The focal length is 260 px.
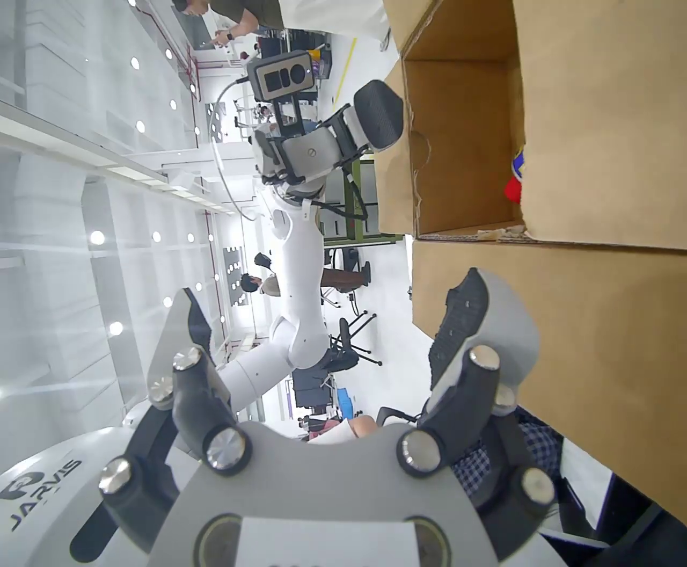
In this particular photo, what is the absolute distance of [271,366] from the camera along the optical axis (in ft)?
1.493

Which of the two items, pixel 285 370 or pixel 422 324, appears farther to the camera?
pixel 285 370

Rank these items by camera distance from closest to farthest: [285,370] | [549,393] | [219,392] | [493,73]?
[219,392] → [549,393] → [493,73] → [285,370]

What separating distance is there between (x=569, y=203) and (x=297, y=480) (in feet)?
0.609

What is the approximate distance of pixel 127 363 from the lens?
4.316 m

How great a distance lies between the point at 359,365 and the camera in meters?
3.946

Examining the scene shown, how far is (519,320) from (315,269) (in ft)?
1.167

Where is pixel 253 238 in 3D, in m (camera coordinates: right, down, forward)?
(-1.855, -0.862, 6.203)

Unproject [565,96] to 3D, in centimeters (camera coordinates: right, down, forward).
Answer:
(12.9, -9.6, 12.4)

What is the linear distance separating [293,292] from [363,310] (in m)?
3.321

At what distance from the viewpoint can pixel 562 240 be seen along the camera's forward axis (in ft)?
0.467

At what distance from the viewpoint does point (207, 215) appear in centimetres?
624.9

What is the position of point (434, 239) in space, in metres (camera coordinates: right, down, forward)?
(0.123, -0.041, 0.300)

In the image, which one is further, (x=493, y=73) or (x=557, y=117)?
(x=493, y=73)

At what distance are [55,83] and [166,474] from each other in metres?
4.918

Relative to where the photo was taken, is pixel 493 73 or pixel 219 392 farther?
pixel 493 73

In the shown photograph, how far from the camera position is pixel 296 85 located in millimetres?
269

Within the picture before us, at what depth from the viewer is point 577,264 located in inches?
5.51

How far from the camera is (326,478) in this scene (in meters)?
0.054

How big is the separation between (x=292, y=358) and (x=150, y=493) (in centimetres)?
41.5

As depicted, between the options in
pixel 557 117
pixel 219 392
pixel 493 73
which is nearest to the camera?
pixel 219 392

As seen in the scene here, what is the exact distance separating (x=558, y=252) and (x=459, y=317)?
119 mm

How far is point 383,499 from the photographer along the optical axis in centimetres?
5.1
